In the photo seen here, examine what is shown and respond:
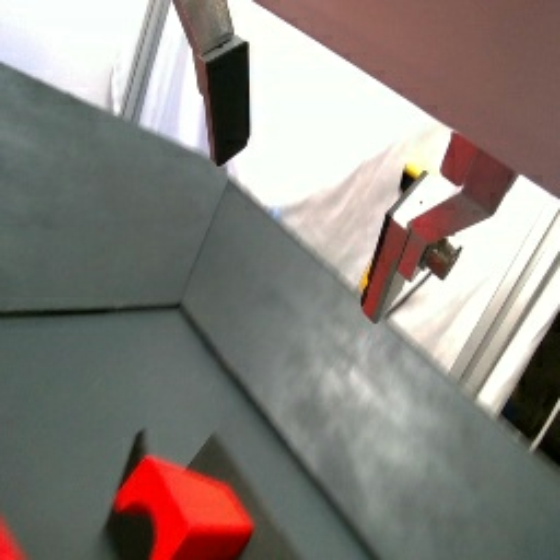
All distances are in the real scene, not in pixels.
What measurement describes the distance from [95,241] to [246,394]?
248 mm

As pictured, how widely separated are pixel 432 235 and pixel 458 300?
0.506 m

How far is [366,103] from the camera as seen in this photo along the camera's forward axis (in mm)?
603

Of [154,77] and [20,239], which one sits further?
[154,77]

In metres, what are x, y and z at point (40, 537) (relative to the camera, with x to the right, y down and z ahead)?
(-0.162, 0.133, 0.235)

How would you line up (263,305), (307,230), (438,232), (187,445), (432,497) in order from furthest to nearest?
(307,230), (263,305), (432,497), (187,445), (438,232)

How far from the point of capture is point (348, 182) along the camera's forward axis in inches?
24.08

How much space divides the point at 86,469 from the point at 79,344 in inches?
5.16

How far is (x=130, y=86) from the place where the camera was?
925 mm

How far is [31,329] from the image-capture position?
360mm

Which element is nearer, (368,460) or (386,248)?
(386,248)

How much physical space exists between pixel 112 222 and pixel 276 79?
1.392 feet

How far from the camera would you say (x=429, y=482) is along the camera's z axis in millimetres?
401

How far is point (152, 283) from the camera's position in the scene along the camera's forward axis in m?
0.499

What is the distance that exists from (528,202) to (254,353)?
17.08 inches

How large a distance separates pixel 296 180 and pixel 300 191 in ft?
0.065

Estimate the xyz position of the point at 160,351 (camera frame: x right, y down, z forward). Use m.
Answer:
(-0.148, 0.068, 0.447)

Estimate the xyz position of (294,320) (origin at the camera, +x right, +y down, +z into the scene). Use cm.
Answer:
(3.1, 4.3, 51.3)

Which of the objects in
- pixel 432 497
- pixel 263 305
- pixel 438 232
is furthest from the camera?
pixel 263 305

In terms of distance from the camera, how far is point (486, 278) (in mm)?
524

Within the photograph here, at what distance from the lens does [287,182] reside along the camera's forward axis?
2.207 feet

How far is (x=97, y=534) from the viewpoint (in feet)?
0.833

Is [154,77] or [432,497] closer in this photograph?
[432,497]
